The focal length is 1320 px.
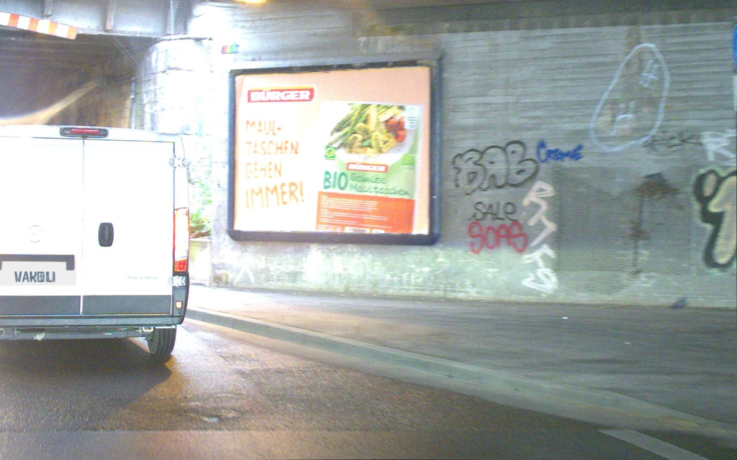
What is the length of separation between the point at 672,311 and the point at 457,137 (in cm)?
416

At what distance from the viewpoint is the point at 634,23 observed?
60.3ft

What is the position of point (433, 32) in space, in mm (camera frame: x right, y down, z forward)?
(1026, -2907, 19923)

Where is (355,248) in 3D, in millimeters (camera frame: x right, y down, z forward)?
(-172, 355, 20655)

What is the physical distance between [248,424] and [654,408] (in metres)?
3.00

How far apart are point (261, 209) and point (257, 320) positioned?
540 cm

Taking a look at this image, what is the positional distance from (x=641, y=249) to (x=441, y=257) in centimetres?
315

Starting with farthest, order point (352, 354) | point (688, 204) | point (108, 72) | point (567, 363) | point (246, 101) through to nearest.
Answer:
1. point (108, 72)
2. point (246, 101)
3. point (688, 204)
4. point (352, 354)
5. point (567, 363)

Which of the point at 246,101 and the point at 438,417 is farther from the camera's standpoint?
the point at 246,101

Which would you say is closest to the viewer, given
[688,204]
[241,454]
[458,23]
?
[241,454]

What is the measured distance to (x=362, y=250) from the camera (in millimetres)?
20554

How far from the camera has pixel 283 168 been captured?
21.2 m

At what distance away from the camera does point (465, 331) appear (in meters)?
14.9

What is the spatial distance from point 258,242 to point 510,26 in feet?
17.9

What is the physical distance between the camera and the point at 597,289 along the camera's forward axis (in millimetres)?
18631

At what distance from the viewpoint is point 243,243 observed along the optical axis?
21.7 metres

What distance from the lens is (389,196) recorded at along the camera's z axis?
66.5 ft

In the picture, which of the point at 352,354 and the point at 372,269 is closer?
the point at 352,354

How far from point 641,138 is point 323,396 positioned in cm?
919

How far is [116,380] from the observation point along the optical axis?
1159 centimetres

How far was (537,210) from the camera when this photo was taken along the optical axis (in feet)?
62.7

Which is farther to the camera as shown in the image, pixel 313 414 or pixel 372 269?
pixel 372 269

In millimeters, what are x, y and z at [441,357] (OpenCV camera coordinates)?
(725, 1259, 12657)
